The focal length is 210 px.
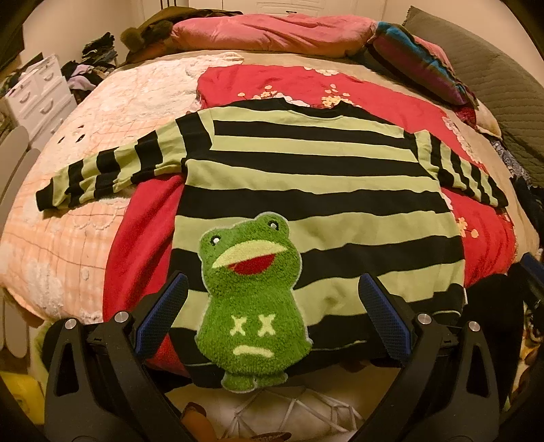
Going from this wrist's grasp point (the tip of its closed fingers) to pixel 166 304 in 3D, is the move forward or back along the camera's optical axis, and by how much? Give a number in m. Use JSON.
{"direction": "back", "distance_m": 0.046}

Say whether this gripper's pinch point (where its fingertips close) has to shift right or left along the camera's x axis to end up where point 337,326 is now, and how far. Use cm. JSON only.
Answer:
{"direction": "right", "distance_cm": 6.7}

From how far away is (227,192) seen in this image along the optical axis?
25.6 cm

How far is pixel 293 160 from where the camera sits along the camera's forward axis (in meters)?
0.306

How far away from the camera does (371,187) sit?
283 mm

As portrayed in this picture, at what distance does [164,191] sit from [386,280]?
0.971 ft

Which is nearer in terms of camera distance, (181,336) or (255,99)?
(181,336)

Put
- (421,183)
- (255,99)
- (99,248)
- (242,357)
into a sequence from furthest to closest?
(255,99) > (421,183) > (99,248) > (242,357)

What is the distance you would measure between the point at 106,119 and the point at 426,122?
0.904 metres

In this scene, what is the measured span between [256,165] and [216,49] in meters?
0.802

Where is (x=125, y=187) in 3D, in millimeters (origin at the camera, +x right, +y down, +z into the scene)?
(-222, -45, 260)

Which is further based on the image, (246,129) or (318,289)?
(246,129)

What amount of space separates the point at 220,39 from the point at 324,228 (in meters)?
0.908

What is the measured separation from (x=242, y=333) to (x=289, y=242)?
4.32 inches

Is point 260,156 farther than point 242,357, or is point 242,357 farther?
point 260,156

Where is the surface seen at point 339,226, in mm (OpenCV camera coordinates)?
(79, 12, 238)

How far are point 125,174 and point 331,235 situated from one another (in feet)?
1.069

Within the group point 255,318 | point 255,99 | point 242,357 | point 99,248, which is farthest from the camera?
point 255,99

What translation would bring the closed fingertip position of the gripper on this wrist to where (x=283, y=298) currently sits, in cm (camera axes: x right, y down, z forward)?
(1.2, 4.7, 6.8)

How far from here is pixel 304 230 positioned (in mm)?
246

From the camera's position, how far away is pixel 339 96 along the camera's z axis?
0.454 meters

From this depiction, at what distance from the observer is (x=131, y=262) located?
20.4 centimetres

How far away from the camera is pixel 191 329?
0.171m

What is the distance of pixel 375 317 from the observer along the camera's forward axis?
8.7 cm

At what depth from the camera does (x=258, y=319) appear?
0.182 m

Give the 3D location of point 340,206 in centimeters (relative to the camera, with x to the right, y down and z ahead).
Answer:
(8.7, -1.3, 25.8)

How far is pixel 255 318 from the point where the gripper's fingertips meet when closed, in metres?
0.082
